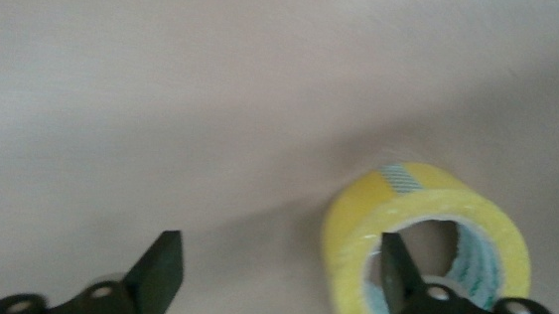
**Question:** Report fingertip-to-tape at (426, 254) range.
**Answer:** Right now, the tape at (426, 254) is 125 millimeters from the gripper tips.

